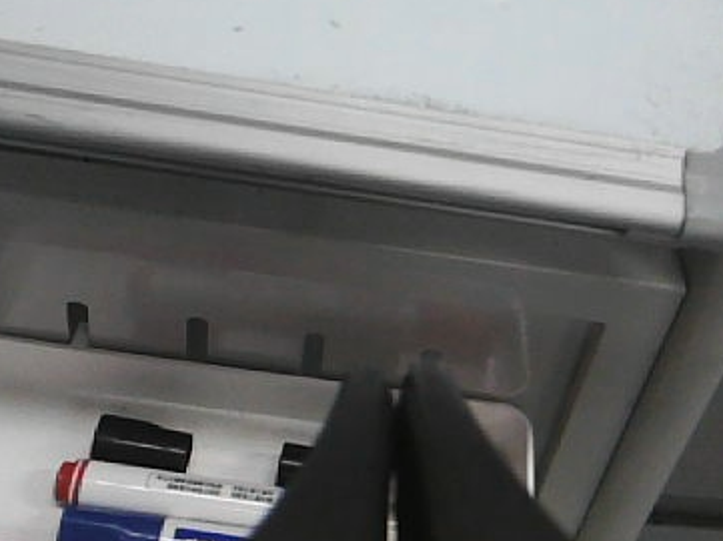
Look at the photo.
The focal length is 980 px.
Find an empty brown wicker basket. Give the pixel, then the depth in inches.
No empty brown wicker basket visible.
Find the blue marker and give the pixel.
(x=161, y=535)
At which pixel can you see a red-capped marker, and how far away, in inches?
(x=169, y=483), 13.2 inches
